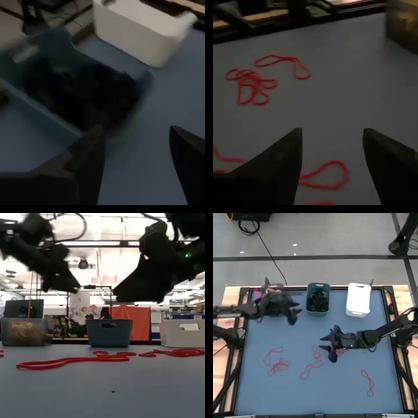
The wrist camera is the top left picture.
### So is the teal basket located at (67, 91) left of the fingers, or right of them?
left

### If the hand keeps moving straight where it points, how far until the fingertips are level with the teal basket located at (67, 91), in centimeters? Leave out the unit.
15.9

